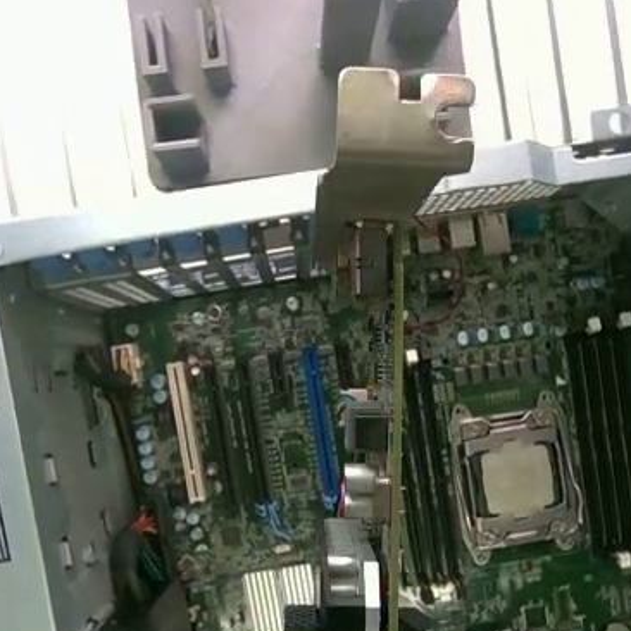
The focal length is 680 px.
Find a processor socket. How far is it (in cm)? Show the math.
Pixel: (518, 492)
Endpoints: (504, 414), (526, 541)
Size in the image = √((526 − 504)² + (541 − 414)²) = 129 px
Physical size ≈ 8.2 cm
Distance from the camera = focal length × physical size / size in the image = 680 × 8.2 / 129 = 43.2 cm
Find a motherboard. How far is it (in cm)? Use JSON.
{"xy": [533, 531], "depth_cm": 42.8}
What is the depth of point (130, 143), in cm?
43.5
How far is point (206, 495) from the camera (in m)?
0.41
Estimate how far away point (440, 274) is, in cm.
42.0
